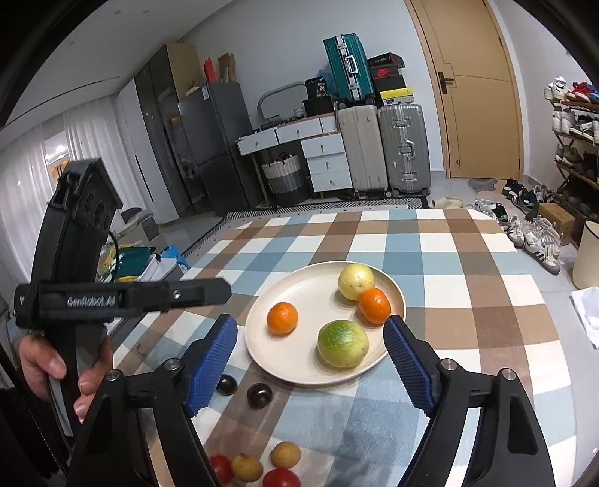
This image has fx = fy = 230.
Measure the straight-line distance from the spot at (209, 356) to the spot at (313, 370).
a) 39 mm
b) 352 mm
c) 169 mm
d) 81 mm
c)
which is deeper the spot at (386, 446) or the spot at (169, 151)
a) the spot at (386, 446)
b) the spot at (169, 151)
b)
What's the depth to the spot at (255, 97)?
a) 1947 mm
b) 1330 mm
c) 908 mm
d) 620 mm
a)
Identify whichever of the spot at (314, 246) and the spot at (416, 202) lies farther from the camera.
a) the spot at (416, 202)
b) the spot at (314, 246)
a)
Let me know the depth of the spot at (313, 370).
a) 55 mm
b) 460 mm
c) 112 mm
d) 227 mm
d)
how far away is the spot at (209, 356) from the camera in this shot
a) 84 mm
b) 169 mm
a)
